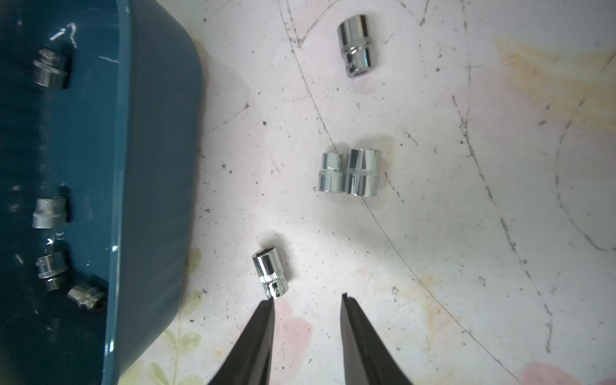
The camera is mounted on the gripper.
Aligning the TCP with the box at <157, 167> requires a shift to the left.
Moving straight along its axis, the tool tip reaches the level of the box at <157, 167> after 4.5 cm.
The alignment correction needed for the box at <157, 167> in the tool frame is 7.9 cm left and 4.6 cm up.
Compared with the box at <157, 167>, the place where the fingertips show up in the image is lower.
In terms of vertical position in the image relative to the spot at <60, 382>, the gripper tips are further up.
